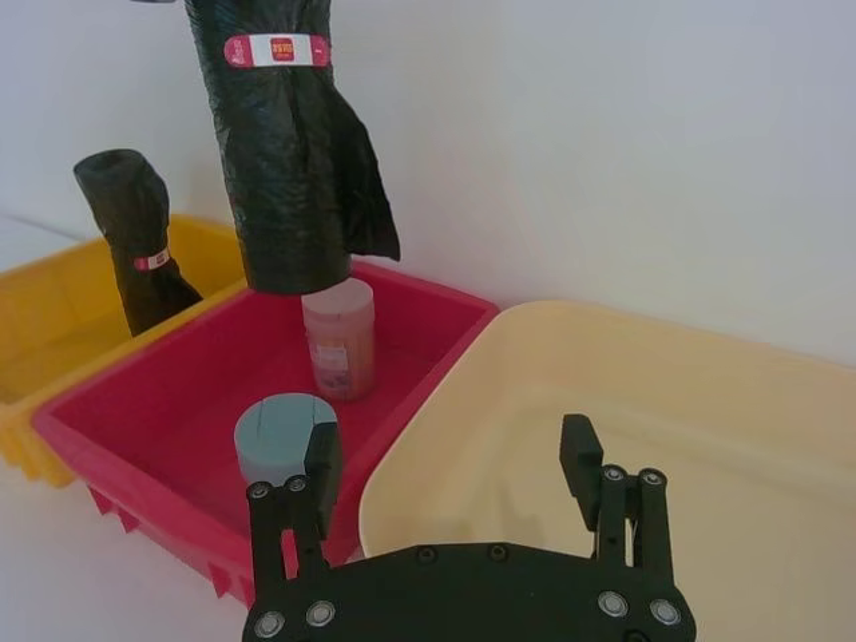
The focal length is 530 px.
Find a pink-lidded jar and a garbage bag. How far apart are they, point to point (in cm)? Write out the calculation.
Pink-lidded jar: pixel (337, 313), depth ≈ 34.6 cm
Garbage bag: pixel (308, 197), depth ≈ 20.0 cm
Difference in the image plane ≈ 4.5 cm
Depth difference = 34.6 − 20.0 = 14.6 cm
Total distance = √(difference in the image plane² + depth difference²) = √(4.5² + 14.6²) = 15.3 cm
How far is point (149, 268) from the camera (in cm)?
38.5
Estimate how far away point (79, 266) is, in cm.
44.6
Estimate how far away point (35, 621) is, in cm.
26.1
